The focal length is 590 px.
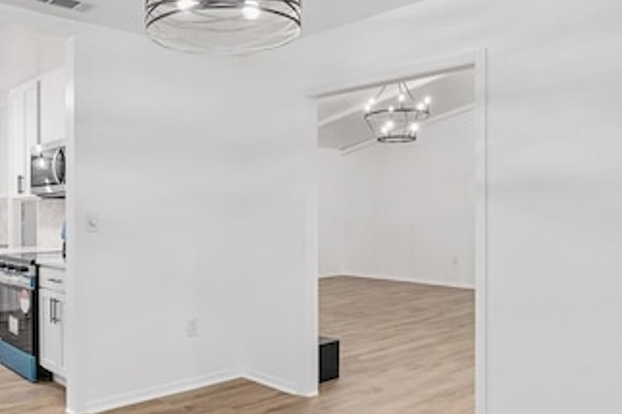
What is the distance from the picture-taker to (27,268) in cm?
434

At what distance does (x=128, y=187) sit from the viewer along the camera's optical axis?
3876 millimetres

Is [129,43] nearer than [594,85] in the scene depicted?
No

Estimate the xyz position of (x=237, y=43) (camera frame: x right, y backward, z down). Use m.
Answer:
(-0.35, -2.76, -0.76)

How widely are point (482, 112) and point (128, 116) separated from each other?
7.29 ft

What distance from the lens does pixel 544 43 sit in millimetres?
3139

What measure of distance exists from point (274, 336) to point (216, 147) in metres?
1.48

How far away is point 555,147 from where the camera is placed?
3.09m

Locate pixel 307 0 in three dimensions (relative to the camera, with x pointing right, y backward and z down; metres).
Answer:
(-0.04, -3.53, -1.20)

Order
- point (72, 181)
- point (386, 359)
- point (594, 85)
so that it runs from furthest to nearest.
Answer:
point (386, 359) → point (72, 181) → point (594, 85)

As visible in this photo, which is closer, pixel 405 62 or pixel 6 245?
pixel 405 62

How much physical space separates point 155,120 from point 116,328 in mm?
1465

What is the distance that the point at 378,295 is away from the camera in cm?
928

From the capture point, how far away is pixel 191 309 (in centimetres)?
424

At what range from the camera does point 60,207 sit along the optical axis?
550 centimetres

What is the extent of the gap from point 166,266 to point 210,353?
0.78m

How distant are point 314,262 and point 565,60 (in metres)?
1.97

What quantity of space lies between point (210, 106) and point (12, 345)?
2548 mm

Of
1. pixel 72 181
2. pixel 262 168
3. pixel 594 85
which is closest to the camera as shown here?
pixel 594 85

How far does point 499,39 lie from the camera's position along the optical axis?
3.29 m

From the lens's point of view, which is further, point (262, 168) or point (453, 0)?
point (262, 168)

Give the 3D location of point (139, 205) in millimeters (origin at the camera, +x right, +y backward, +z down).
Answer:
(-1189, -3936, -13)

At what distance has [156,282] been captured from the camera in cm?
404
